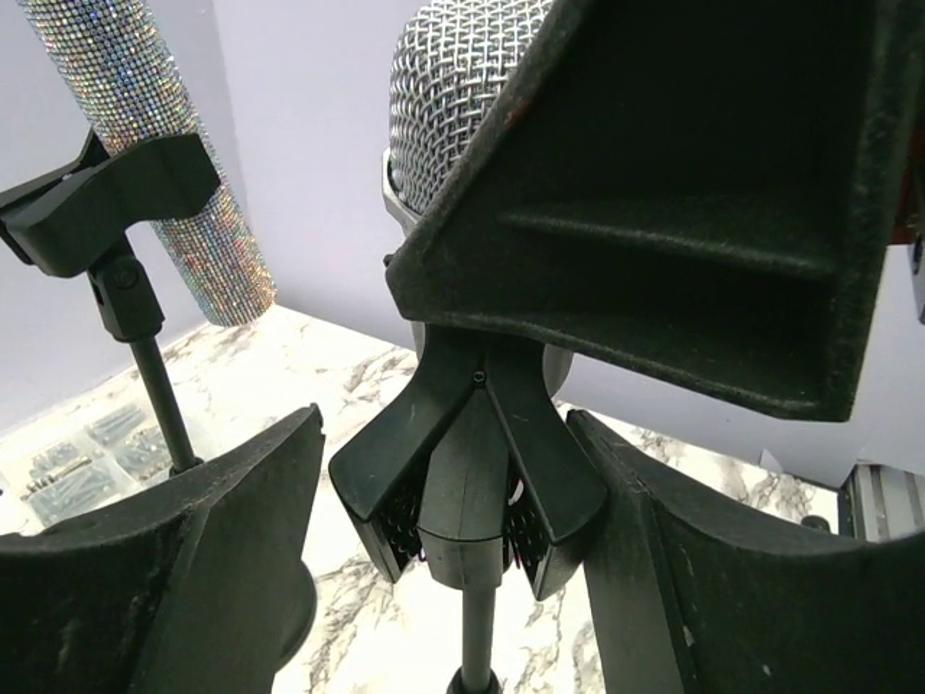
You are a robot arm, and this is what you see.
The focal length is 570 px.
In a 1x2 grid whose cells are indexed by decreasing x, which cell contains the glitter microphone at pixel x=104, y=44, column 0 or column 1?

column 1

From the camera's perspective, if the gripper moves sideways to knock the glitter microphone aside, is the gripper side farthest from the glitter microphone its right or left?

right

